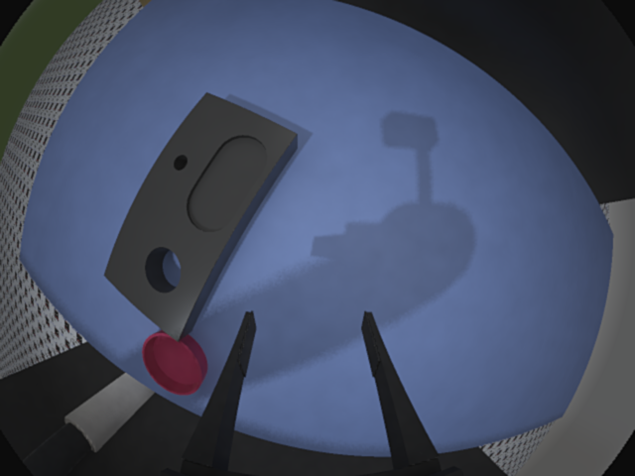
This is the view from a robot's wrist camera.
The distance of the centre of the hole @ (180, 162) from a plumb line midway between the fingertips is 6.3 in.
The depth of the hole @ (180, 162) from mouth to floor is 0.7 in.
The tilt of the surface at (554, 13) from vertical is 0°.
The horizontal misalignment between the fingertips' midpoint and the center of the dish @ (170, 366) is 6.2 in.
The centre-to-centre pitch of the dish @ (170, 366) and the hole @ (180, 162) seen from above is 7.6 in.
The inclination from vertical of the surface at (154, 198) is 90°.
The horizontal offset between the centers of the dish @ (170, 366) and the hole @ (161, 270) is 3.9 in.
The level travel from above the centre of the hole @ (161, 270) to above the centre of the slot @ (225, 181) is 3.7 in.
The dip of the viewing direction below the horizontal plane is 85°.
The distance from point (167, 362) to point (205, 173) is 7.9 in.
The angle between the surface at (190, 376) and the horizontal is 0°.
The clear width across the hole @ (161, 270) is 1.6 in.
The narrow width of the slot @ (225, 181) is 1.8 in.
